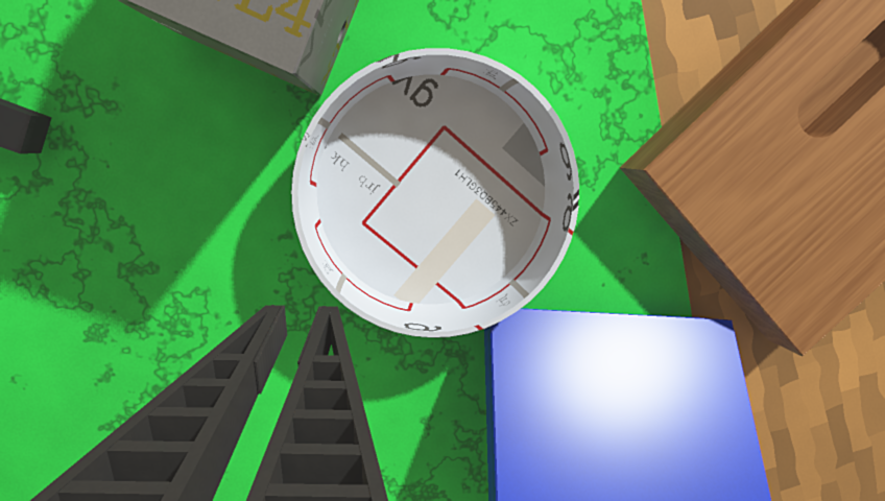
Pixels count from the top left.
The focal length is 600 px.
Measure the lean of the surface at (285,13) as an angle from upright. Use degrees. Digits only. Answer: 90
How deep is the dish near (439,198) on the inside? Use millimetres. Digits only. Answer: 20
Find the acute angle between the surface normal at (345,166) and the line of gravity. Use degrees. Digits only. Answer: 0
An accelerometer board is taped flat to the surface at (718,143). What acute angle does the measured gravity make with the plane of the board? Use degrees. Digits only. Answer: 90
